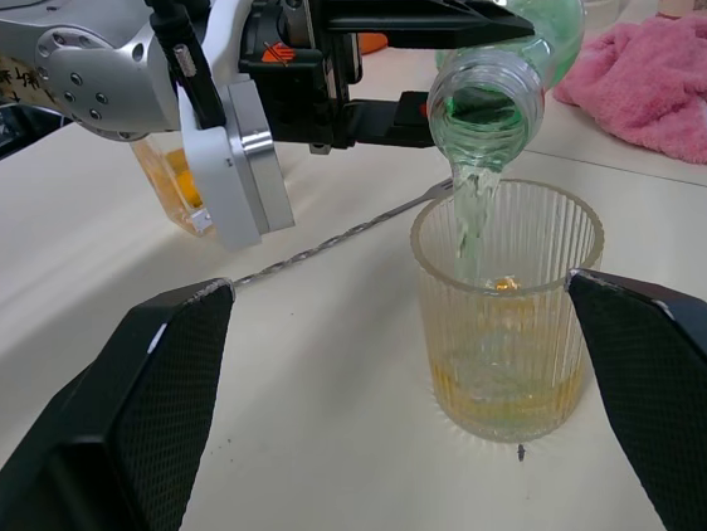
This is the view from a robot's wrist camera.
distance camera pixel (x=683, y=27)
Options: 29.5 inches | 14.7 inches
14.7 inches
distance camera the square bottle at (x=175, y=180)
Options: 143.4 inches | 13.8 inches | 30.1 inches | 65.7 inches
13.8 inches
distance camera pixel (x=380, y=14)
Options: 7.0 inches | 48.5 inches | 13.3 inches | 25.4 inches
7.0 inches
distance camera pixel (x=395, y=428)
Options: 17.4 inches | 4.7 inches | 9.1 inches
9.1 inches
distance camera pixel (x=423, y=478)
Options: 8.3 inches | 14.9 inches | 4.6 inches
8.3 inches
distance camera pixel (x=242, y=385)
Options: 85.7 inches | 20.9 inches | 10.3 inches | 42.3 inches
10.3 inches
